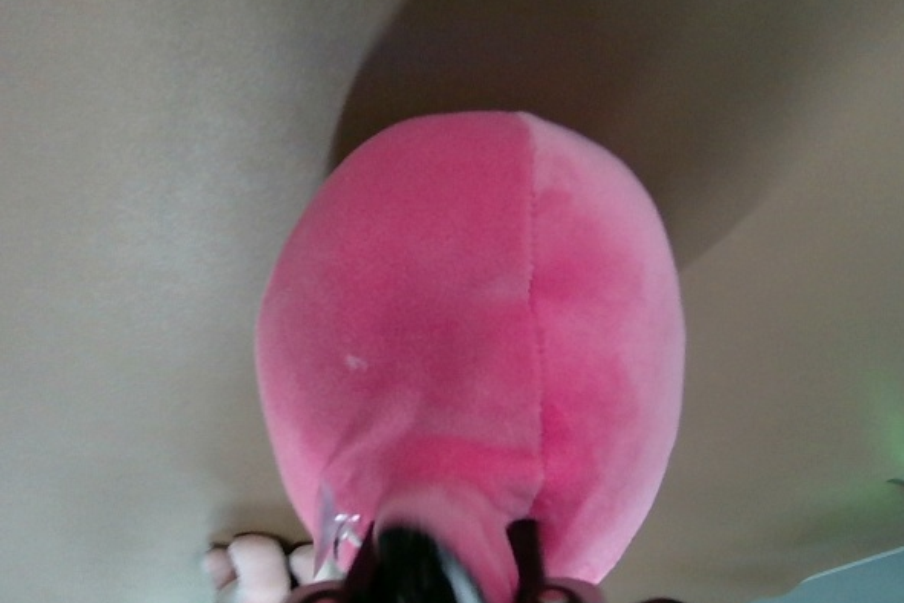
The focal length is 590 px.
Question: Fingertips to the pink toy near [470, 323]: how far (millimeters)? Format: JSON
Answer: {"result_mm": 67}

